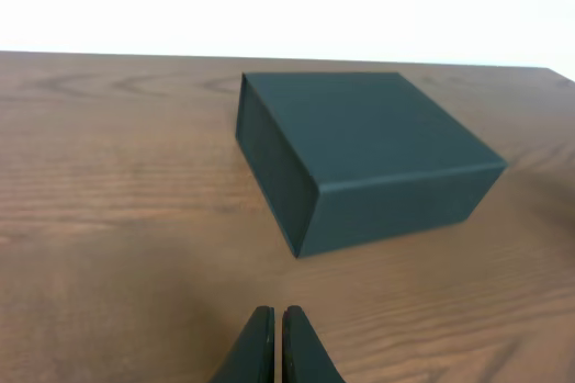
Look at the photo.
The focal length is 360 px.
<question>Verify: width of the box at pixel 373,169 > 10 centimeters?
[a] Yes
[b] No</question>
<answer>[a]</answer>
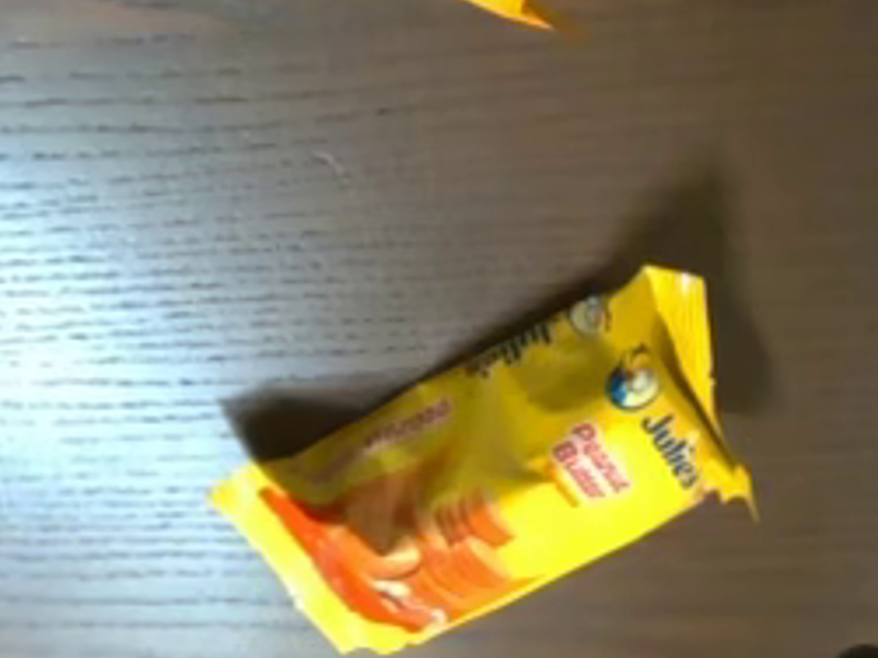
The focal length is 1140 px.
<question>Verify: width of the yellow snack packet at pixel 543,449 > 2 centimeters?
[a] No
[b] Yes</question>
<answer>[b]</answer>
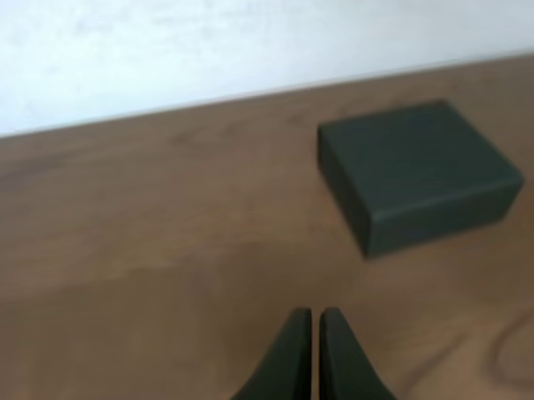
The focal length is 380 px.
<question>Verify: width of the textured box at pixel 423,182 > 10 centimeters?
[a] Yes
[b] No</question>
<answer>[a]</answer>
